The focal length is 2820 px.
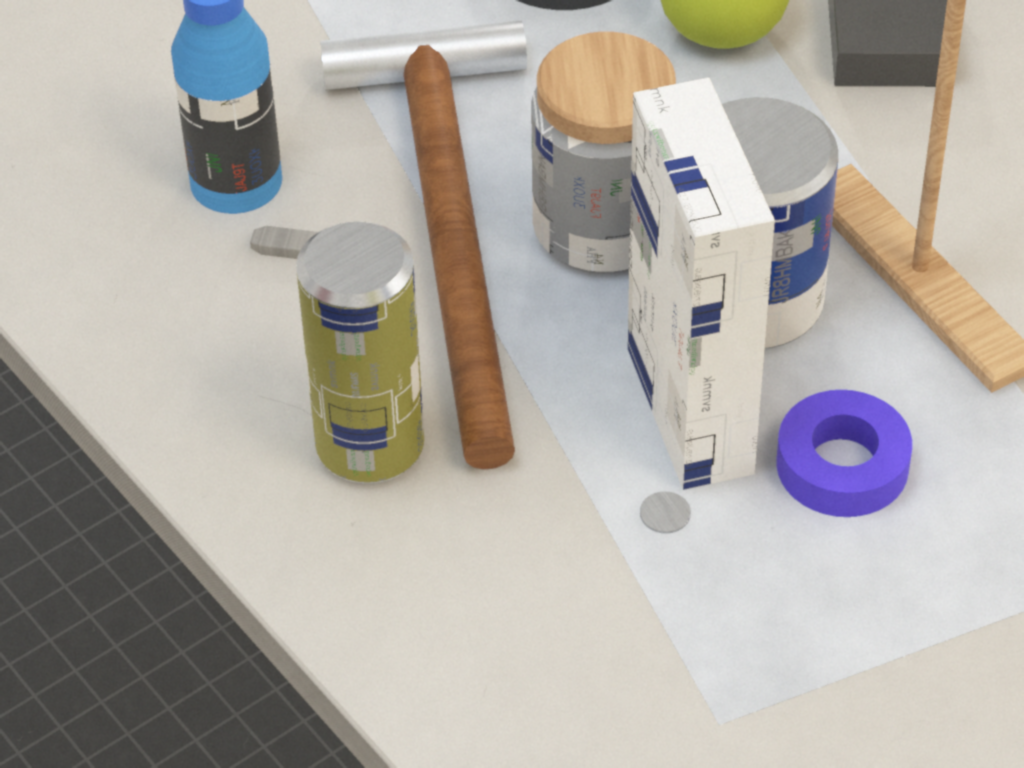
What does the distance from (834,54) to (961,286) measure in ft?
0.590

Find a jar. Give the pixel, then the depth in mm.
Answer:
(589, 144), 1376 mm

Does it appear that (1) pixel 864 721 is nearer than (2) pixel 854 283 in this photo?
Yes

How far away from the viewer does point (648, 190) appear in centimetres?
128.8

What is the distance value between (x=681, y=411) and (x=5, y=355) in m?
0.361

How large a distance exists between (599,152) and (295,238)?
17.7 centimetres

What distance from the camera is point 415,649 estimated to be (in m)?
1.294

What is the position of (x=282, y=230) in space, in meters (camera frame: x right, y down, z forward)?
(-0.119, -0.079, 1.457)

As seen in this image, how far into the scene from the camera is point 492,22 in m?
1.570

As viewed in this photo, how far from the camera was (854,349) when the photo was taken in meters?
1.409

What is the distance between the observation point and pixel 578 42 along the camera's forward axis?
1401mm

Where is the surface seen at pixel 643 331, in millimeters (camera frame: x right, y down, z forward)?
(64, -25, 1363)

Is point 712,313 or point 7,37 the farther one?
point 7,37

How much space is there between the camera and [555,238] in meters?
1.433

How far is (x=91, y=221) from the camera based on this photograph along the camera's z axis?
1475 mm

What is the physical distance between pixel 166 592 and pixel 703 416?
1.252m

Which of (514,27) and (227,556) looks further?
(514,27)

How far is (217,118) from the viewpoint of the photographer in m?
1.425
